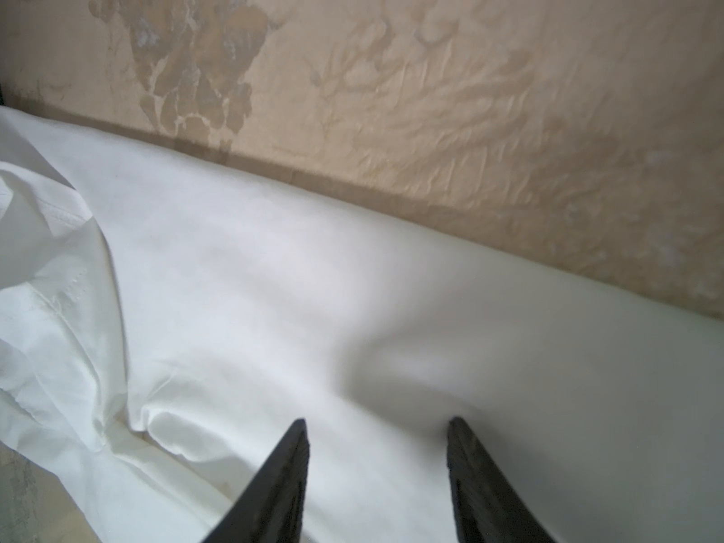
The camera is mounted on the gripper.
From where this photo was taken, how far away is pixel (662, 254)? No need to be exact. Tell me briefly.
Maybe 3 inches.
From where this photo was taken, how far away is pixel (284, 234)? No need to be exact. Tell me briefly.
Maybe 5 inches.
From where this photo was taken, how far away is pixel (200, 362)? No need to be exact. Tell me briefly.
Maybe 6 inches.
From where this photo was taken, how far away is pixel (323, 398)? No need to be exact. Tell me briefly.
Maybe 5 inches.
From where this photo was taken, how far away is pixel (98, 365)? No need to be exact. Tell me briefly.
Maybe 7 inches.
